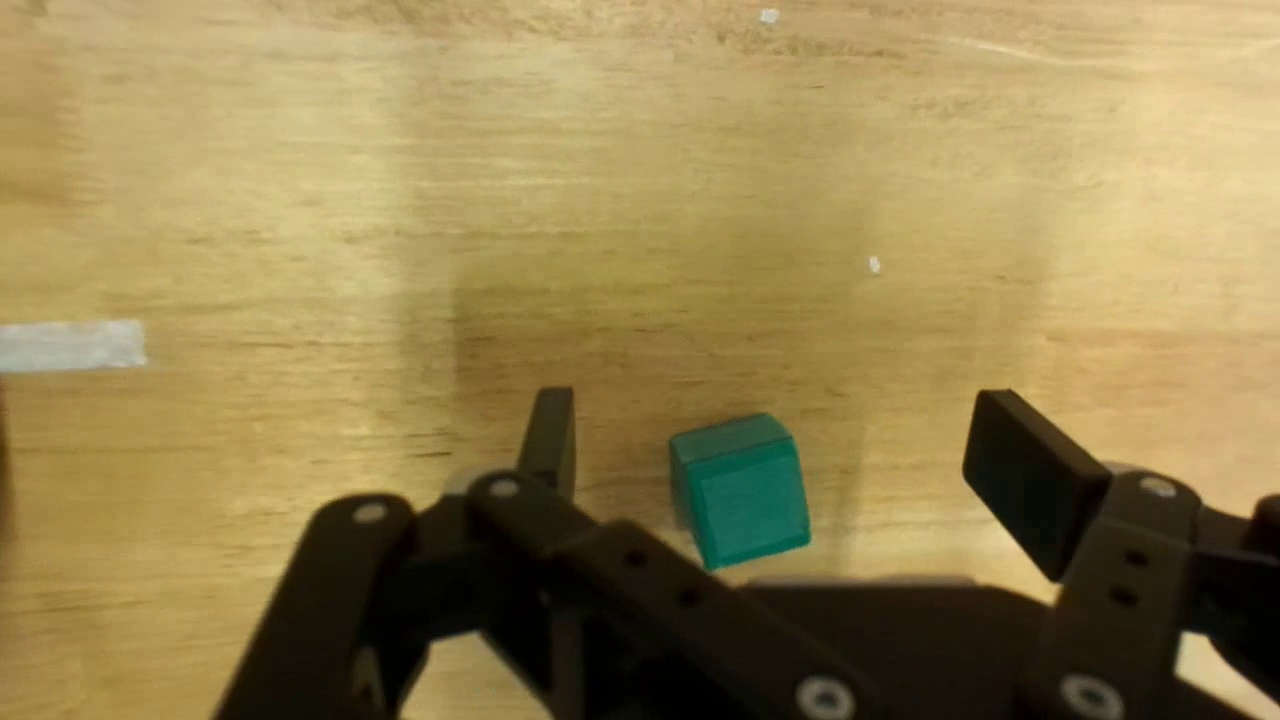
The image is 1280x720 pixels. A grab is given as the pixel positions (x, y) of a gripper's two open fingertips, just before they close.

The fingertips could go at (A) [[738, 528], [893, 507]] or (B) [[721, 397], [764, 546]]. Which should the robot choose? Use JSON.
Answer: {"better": "B", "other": "finger_hits_object"}

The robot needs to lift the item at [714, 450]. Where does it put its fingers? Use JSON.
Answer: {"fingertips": [[643, 498], [816, 455]]}

